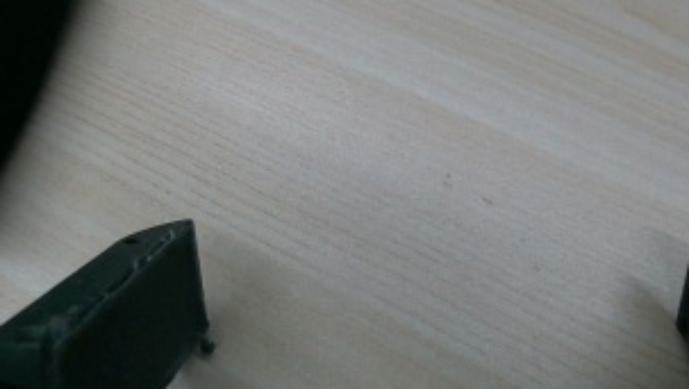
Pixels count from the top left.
[request] Quick one: the spot at (326, 258) nearer the lens than the spot at (67, 39)?
[reply] yes
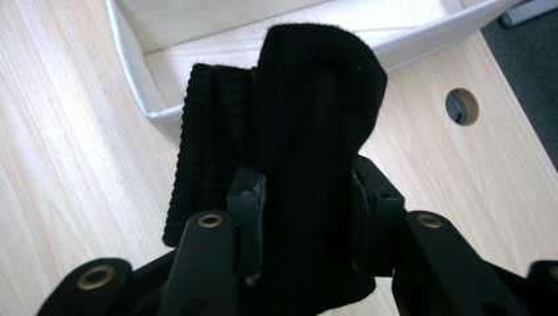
[request] Quick one: the spot at (321, 254) nearer the lens than the spot at (449, 141)?
[reply] yes
